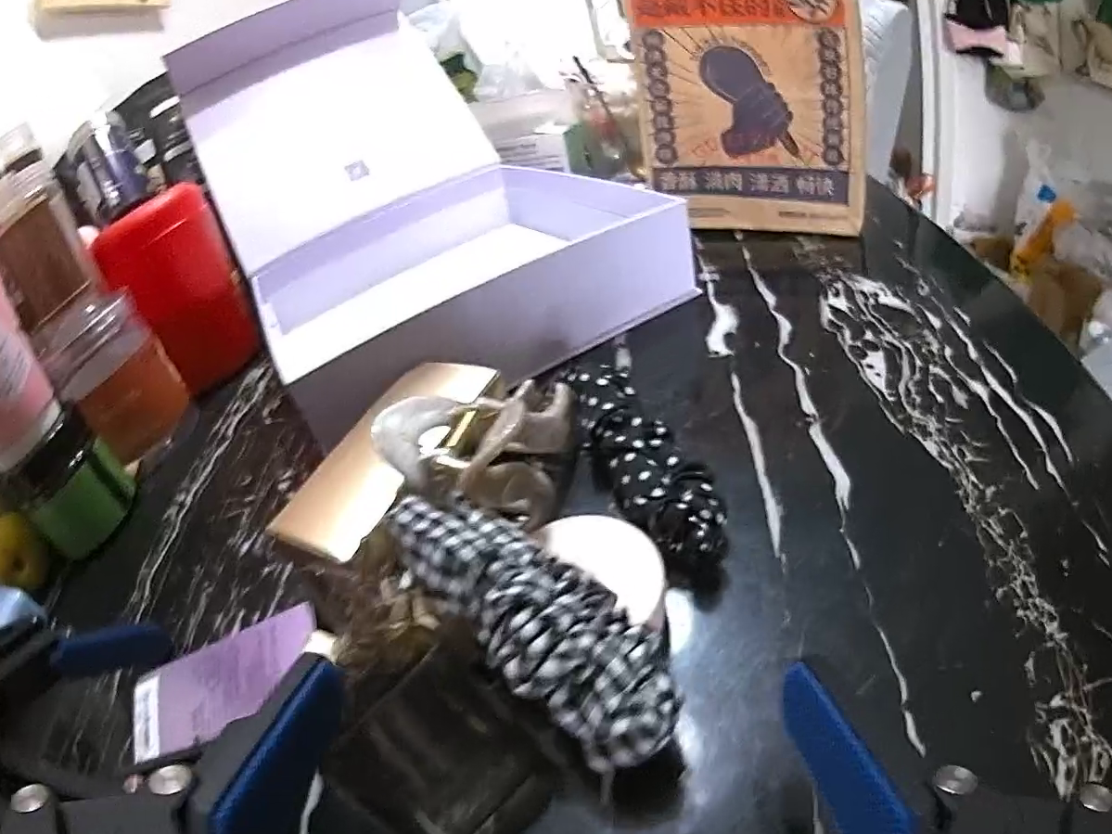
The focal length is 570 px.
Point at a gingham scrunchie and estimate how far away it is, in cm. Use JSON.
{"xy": [556, 636], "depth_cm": 12.0}
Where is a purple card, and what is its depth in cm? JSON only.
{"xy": [222, 682], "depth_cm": 16.8}
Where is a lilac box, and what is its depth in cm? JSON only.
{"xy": [387, 243], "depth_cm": 40.0}
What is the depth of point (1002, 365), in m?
0.22
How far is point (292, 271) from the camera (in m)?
0.37
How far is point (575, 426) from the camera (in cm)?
23.5
